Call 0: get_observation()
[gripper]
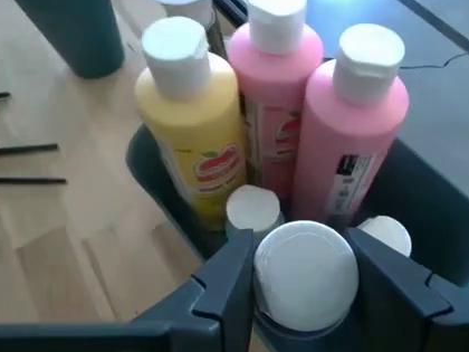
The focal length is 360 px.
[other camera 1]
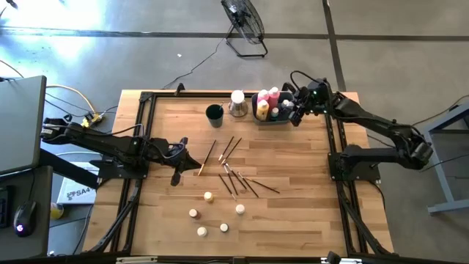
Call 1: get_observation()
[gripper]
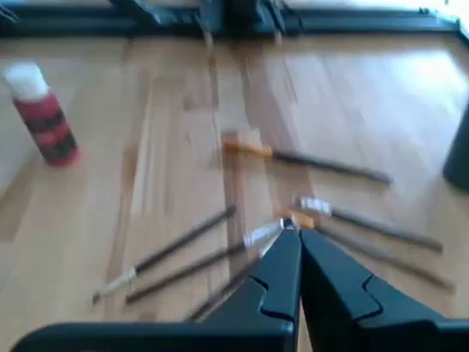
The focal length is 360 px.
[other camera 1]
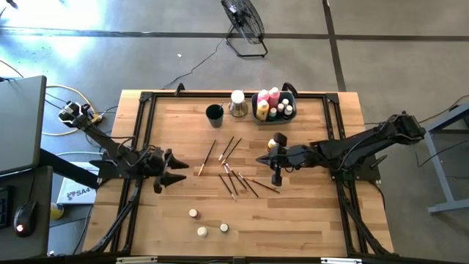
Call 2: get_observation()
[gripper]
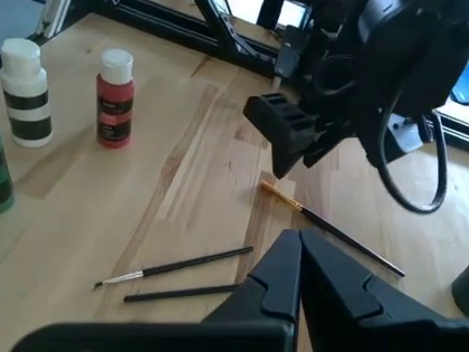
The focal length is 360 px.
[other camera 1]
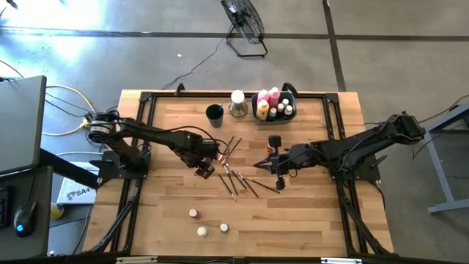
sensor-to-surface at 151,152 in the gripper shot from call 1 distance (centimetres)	40
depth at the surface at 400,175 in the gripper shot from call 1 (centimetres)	37
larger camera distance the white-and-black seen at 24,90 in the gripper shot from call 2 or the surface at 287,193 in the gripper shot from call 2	surface at 287,193 in the gripper shot from call 2
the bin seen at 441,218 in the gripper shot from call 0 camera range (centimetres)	22
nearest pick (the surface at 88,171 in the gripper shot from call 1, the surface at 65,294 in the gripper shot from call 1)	surface at 65,294 in the gripper shot from call 1
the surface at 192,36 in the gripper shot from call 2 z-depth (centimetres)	58
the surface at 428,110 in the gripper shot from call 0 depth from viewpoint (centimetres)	136
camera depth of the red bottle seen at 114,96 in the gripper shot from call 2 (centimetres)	35
